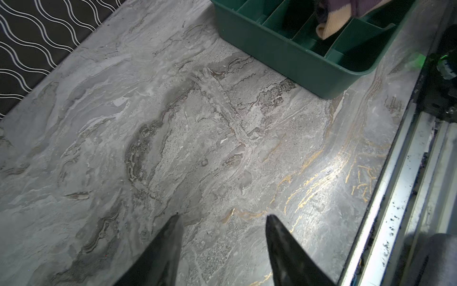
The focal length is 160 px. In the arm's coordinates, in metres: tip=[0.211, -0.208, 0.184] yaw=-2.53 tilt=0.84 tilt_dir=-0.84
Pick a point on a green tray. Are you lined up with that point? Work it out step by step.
Green tray: at (359, 50)
Going straight down, the gripper lands at: (237, 210)
Offset right in the picture ≈ 0.237 m
Offset up in the picture ≈ 0.255 m
Picture right, in the arm's axes = (cos(yaw), sin(yaw)) = (cos(-2.53), sin(-2.53)) = (-0.819, -0.574)
Picture up, in the arm's axes = (-sin(yaw), cos(yaw)) = (0.574, -0.819)
Move = offset right × picture right + offset up × picture up = 0.237 × (-0.819, -0.574) + 0.255 × (0.574, -0.819) = (-0.048, -0.345) m
Target = tip + move = (0.211, -0.208) + (-0.048, -0.345) = (0.163, -0.553) m
Length of the move = √((-0.048)² + (-0.345)²) = 0.348 m
Lined up (within 0.02 m)? 0.348 ≥ 0.02, so no
